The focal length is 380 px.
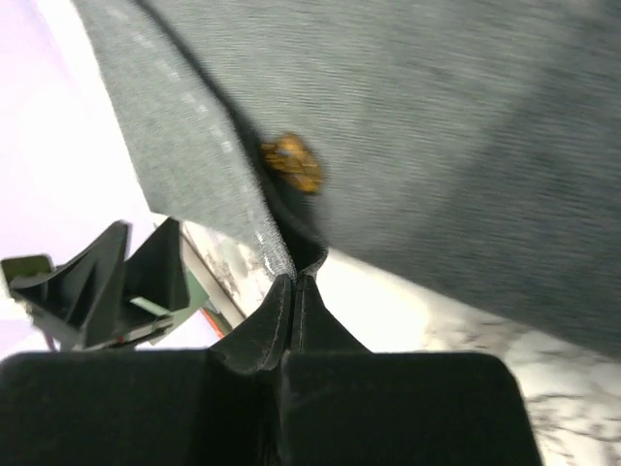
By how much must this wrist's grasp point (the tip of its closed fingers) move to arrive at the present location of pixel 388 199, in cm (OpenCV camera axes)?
(2.8, -3.0, -3.6)

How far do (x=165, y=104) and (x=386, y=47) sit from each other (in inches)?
6.28

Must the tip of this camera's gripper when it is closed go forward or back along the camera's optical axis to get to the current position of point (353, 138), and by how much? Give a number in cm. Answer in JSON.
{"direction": "back", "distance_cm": 3.7}

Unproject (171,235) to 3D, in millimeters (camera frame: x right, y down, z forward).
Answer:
(-114, 0, 304)

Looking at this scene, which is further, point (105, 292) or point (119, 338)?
point (119, 338)

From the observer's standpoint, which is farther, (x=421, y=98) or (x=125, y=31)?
(x=125, y=31)

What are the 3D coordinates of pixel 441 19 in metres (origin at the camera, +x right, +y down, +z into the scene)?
(0.024, -0.041, 0.072)

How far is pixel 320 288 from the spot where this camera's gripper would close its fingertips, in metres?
0.064

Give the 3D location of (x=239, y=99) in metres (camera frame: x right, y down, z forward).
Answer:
(-0.030, -0.055, 0.155)

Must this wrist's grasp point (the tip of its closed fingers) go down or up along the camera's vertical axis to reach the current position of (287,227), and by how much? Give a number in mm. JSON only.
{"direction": "up", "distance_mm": 23}

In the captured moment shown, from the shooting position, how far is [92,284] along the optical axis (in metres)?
0.268

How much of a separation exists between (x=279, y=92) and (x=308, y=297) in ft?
0.228

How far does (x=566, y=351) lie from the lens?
0.317ft

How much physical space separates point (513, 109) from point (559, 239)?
0.028 m

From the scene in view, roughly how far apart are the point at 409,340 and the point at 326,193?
7.4cm

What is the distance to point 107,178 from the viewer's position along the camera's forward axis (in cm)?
67.0

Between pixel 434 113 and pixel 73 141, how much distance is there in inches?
24.90

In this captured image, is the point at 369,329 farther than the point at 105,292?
No

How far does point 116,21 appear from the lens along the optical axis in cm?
21.1

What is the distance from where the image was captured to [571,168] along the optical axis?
6.7cm

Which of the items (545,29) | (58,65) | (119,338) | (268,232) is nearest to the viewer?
(545,29)

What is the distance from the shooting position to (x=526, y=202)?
0.077m

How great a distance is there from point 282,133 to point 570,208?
0.099m

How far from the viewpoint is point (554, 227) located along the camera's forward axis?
0.247 ft

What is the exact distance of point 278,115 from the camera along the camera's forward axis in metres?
0.138

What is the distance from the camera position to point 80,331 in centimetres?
25.6

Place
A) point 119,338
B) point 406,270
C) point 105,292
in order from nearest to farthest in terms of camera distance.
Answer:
1. point 406,270
2. point 105,292
3. point 119,338
